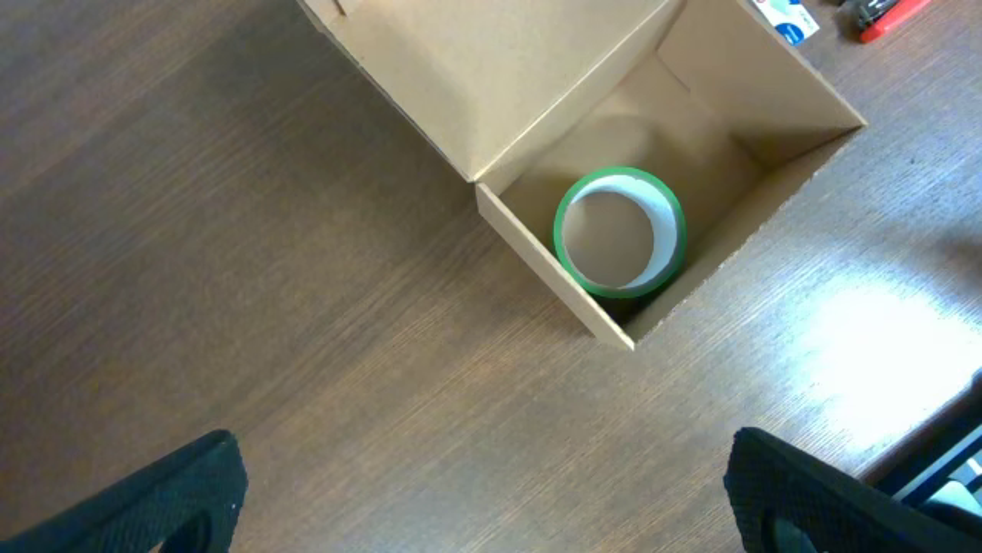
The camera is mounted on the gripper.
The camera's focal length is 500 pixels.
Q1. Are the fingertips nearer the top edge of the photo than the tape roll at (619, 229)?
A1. Nope.

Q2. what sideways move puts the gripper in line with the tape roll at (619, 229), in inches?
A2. Right: 4 in.

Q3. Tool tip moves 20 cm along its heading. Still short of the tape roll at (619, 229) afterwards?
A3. Yep.

